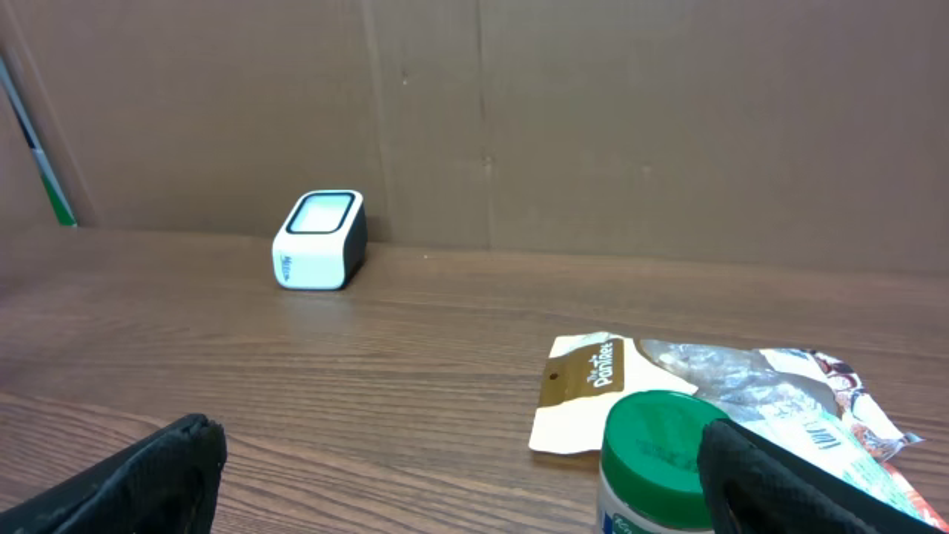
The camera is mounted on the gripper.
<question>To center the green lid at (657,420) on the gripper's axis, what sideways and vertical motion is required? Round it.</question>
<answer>right 9 cm; down 10 cm</answer>
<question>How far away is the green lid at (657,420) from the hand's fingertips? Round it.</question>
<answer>about 17 cm</answer>
